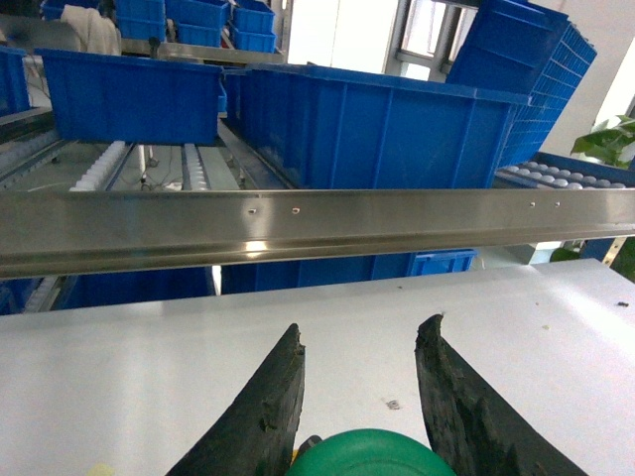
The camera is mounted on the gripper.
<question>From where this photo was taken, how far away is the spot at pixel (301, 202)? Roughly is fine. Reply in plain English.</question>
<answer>498 millimeters.</answer>
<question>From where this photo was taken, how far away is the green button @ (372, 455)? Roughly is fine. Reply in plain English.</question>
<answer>69 millimeters.</answer>
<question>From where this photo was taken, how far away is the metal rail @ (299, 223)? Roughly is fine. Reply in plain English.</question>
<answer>513 millimeters.</answer>
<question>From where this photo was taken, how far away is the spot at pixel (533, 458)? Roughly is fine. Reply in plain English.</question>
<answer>61 millimeters.</answer>
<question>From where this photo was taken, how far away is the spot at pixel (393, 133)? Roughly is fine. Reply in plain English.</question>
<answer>532 millimeters.</answer>
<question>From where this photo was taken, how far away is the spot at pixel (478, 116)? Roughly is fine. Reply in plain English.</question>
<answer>569 millimeters.</answer>
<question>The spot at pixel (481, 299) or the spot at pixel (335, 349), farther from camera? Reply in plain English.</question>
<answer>It's the spot at pixel (481, 299).</answer>
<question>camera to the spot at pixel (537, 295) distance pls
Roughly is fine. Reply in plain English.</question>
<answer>It's roughly 733 millimeters from the lens.</answer>
